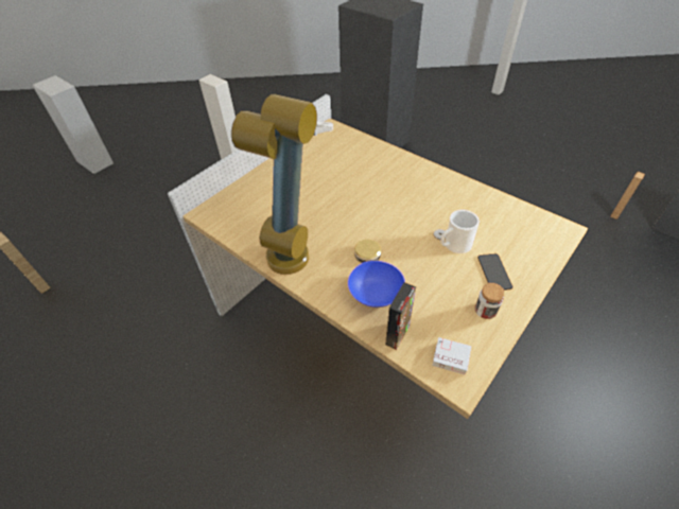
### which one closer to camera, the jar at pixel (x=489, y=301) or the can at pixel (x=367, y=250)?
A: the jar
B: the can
A: the jar

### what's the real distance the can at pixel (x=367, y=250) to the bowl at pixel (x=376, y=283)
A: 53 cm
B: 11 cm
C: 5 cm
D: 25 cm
B: 11 cm

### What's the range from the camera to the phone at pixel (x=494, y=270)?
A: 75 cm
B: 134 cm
B: 134 cm

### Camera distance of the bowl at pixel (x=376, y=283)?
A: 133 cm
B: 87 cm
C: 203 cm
A: 133 cm

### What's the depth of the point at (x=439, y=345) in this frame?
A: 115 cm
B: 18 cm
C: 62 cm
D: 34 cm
A: 115 cm

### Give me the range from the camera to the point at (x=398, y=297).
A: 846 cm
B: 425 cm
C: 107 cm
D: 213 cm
C: 107 cm

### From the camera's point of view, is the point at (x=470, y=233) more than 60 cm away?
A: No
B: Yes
B: Yes

